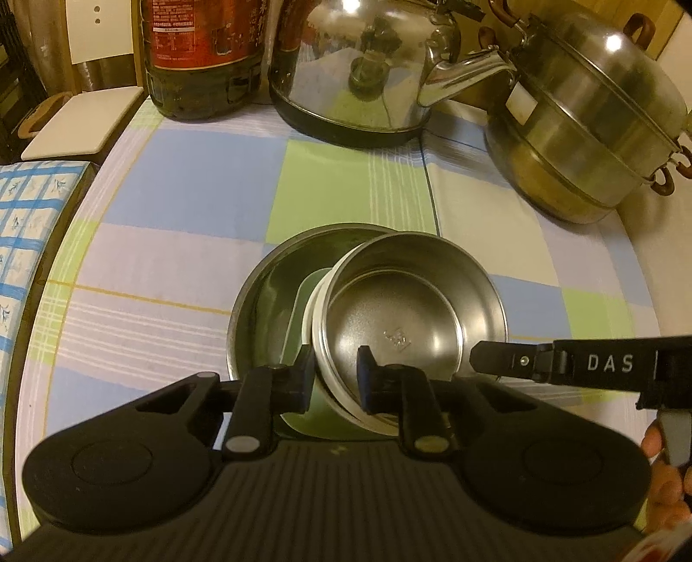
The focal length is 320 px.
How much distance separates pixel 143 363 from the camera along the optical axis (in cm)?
21.2

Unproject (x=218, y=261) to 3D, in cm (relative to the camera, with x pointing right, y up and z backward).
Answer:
(-10.3, 1.0, -26.7)

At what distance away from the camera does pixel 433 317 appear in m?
0.198

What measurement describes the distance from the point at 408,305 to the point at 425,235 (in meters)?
0.047

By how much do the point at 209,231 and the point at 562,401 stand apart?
0.394 meters

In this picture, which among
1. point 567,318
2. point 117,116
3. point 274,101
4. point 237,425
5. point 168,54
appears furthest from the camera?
point 117,116

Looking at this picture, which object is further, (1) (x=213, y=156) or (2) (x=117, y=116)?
(2) (x=117, y=116)

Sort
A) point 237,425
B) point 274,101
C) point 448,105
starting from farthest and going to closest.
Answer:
point 448,105, point 274,101, point 237,425

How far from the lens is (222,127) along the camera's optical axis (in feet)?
1.141

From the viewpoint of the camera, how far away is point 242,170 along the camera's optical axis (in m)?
0.321

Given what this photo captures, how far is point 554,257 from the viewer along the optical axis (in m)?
0.353

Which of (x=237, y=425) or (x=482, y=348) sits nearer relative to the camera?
(x=237, y=425)

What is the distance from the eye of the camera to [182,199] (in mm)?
289

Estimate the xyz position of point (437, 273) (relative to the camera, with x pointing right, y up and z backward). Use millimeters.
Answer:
(62, 0, -194)

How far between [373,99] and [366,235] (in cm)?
16.7

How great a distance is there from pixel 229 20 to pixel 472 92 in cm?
41.8

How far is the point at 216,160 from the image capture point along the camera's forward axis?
1.053 feet

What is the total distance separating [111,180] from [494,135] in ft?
1.613

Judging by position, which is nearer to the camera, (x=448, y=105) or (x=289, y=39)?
(x=289, y=39)

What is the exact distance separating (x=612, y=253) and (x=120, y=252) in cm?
67.4

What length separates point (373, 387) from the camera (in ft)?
0.325

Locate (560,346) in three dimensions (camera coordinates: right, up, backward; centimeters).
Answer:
(8.9, -2.9, -10.4)

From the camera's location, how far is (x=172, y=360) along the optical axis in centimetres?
21.9
